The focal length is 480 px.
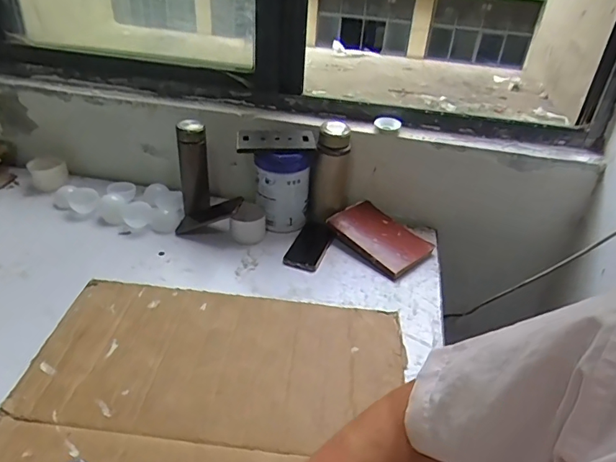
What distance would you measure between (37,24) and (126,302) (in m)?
1.056

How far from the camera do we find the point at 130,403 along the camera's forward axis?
732 millimetres

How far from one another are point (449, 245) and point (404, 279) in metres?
0.255

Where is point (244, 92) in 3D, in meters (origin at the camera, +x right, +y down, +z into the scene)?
(-0.148, -0.325, 1.134)

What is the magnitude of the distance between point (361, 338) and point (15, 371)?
571mm

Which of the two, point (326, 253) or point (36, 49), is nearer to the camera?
point (326, 253)

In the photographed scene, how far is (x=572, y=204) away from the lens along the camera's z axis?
1.080 m

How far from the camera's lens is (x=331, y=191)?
3.647 ft

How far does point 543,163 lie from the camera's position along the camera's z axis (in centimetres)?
106.2

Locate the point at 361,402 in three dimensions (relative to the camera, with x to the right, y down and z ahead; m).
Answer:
(0.084, 0.270, 0.759)

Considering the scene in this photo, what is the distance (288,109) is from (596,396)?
974mm

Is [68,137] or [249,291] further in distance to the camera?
[68,137]

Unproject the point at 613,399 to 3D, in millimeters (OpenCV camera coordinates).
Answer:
(157, 86, 248)

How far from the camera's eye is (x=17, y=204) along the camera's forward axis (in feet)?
3.772

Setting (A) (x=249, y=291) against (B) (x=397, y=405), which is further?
(A) (x=249, y=291)

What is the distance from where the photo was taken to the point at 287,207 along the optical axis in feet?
3.557

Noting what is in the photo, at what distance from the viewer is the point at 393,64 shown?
1.526 meters

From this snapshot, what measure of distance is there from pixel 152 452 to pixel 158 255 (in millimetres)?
441

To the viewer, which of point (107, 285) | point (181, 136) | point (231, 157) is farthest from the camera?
point (231, 157)

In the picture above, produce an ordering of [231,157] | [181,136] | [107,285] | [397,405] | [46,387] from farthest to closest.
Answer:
[231,157], [181,136], [107,285], [46,387], [397,405]

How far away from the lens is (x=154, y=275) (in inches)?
38.73

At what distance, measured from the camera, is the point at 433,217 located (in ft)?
3.823

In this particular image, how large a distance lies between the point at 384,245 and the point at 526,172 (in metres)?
0.355
